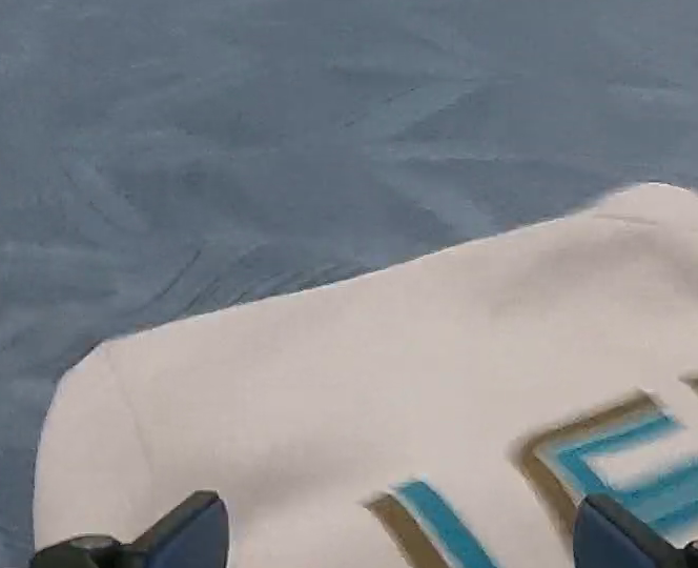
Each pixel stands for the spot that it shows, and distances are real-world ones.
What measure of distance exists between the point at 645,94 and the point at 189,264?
0.31 metres

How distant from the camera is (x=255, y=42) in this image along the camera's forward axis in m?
0.54

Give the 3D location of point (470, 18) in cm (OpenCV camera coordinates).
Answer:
(8.9, -20.1, 56.3)

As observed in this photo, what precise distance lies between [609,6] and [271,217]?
0.39 metres

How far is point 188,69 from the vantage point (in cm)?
50.5

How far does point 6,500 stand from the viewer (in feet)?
0.80

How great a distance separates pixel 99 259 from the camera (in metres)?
0.35

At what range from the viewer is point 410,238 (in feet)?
1.17

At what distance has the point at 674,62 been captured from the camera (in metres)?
0.51

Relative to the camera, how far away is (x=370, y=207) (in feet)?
1.24

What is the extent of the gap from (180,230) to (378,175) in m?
0.10

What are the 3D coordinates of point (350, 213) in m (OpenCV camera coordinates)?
(0.001, -0.034, 0.375)

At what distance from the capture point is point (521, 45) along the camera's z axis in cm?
52.5

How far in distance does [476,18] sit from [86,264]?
359 millimetres

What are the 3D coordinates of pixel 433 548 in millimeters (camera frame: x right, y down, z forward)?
(24, 75, 214)

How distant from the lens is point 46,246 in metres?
0.36
